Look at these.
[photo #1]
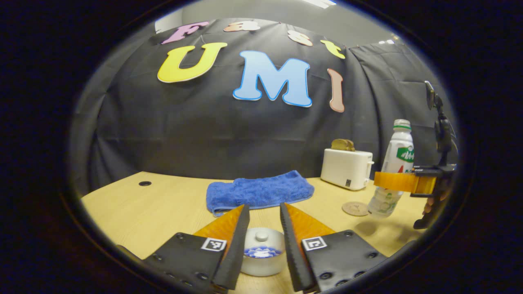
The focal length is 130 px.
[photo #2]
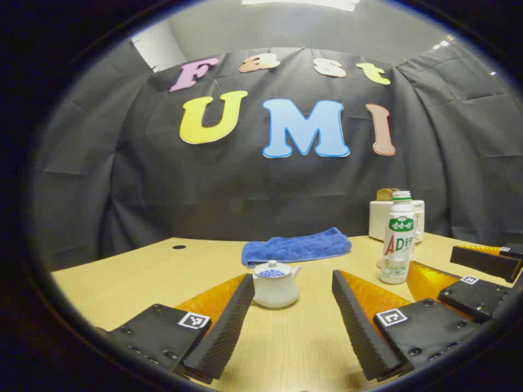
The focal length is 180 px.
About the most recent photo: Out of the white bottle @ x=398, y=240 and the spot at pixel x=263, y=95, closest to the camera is the white bottle @ x=398, y=240.
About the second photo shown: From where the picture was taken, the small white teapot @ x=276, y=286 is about 0.239m away.
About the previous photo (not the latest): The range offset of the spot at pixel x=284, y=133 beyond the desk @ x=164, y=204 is 0.302m.
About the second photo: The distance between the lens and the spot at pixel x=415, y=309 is 0.042m.
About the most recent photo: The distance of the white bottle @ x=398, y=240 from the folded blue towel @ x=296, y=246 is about 0.329m.
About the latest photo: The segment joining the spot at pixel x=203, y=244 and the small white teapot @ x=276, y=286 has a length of 0.530m.
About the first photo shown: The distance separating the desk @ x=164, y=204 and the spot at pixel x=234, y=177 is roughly 0.330m.
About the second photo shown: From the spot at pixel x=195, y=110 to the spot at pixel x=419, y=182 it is 1.175m.
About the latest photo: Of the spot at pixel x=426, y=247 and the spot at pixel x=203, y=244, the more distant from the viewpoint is the spot at pixel x=203, y=244.
